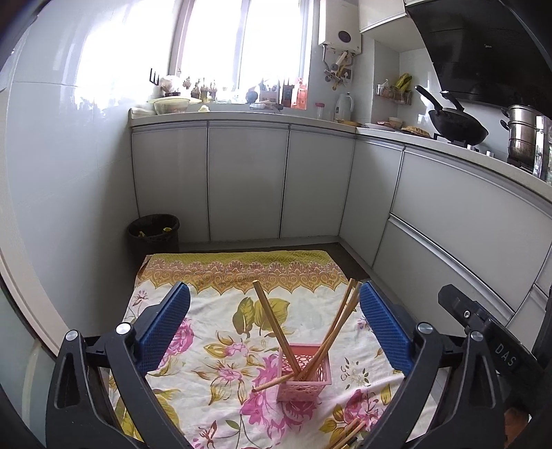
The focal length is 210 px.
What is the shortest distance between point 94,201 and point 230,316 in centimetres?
61.6

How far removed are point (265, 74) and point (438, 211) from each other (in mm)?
1533

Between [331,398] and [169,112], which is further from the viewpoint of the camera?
[169,112]

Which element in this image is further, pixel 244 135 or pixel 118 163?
pixel 244 135

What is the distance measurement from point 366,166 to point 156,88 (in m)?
1.418

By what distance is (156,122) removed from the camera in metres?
0.808

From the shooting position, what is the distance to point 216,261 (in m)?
0.622

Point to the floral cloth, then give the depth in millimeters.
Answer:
(207, 345), 373 millimeters

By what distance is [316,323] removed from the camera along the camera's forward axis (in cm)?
45.6

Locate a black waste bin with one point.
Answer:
(153, 232)

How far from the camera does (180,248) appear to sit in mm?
1131

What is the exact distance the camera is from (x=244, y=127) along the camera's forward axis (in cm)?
94.3

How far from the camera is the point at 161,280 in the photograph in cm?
51.3

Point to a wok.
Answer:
(455,126)

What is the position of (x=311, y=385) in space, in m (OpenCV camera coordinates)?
(0.052, 0.235, 0.246)

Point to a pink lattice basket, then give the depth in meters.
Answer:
(306,375), 0.284 meters

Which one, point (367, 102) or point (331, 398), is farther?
point (367, 102)

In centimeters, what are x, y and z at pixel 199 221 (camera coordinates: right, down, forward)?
(-41.4, -2.4, 109.5)

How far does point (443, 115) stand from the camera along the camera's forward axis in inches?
24.38

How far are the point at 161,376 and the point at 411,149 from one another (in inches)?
42.70

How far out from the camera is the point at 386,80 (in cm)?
111.3
